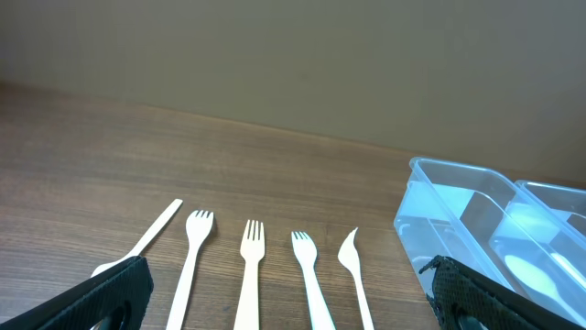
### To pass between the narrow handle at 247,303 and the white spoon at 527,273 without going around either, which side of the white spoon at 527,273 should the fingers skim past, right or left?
Left.

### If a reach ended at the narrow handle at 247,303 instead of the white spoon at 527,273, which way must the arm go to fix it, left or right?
Right.

